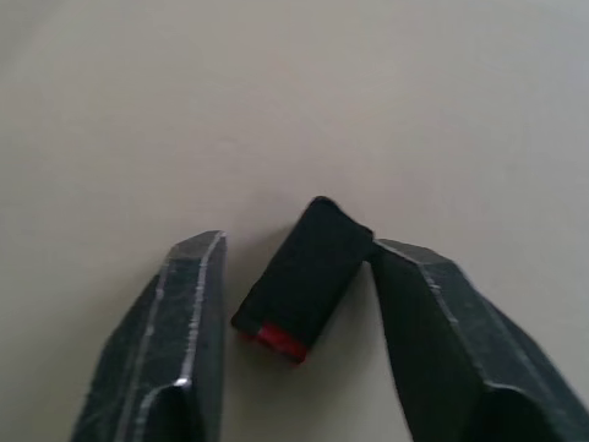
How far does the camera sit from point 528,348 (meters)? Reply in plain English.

The distance from the camera to point 528,348 is 0.067 meters.

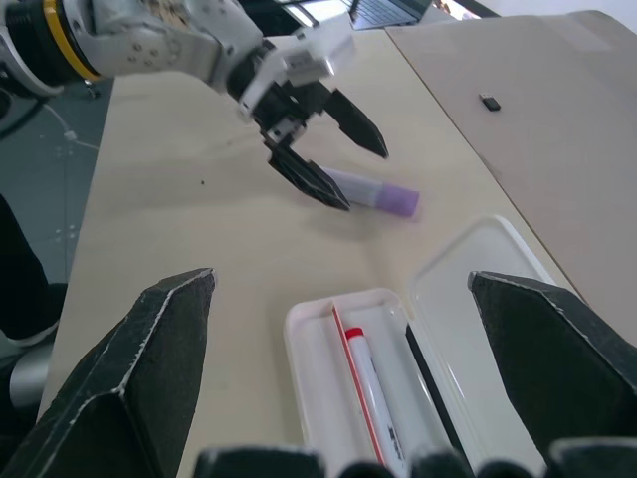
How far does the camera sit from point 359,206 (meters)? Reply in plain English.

The distance from the camera to point 359,206 is 0.359 meters.

